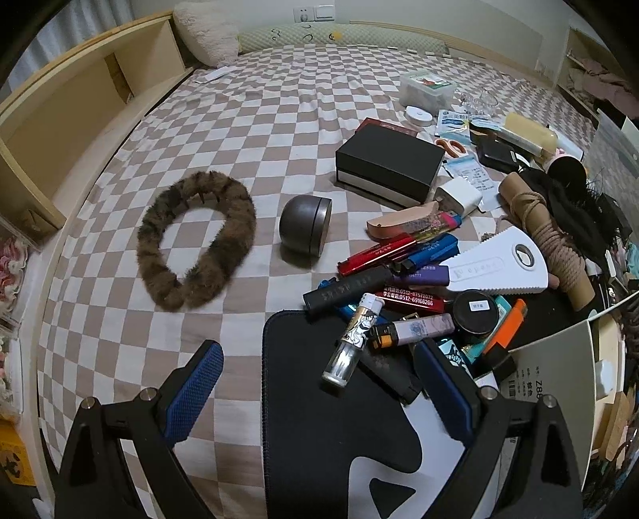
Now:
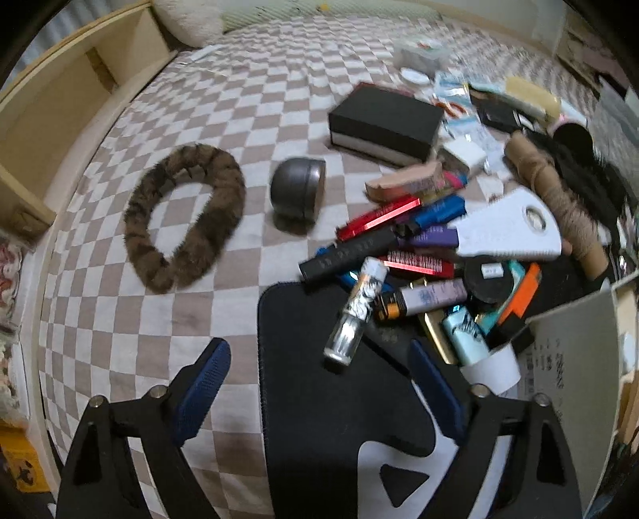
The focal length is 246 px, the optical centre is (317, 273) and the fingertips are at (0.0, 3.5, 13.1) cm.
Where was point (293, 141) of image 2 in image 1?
[302, 175]
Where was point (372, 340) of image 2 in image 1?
[367, 366]
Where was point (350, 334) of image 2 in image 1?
[346, 360]
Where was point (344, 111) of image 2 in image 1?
[350, 149]
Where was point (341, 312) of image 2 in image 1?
[340, 341]
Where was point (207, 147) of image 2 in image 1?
[221, 175]
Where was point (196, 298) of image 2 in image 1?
[205, 318]
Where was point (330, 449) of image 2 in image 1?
[325, 463]
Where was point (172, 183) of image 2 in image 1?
[185, 205]
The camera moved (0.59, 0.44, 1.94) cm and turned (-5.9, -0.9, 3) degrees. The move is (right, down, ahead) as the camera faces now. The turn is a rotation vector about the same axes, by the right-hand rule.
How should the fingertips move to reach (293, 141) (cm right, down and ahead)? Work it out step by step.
Match in image 1: (302, 175)
Lens distortion: too large to triangulate
Depth by eye ~ 26.3 cm
Right of the camera ~ -2.8 cm
Down from the camera ~ -15.9 cm
From the fingertips = (right, down, depth) - fingertips = (-2.8, -15.9, 26.3) - (0.0, 3.5, 13.1) = (-2.8, -19.4, 13.2) cm
Between the fingers? no
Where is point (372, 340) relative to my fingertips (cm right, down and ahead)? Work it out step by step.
Match in image 1: (367, 366)
Lens distortion: small
With the camera's turn undone = (367, 366) rotated by (5.9, 0.9, -3) degrees = (373, 336)
Shift in y = 336 - 340 = -4 px, too small to triangulate
Depth by eye ~ 16.1 cm
Right of the camera ~ 3.8 cm
Down from the camera ~ 4.6 cm
From the fingertips = (right, down, depth) - fingertips = (3.8, 4.6, 16.1) - (0.0, 3.5, 13.1) = (3.8, 1.1, 3.0) cm
Between the fingers? no
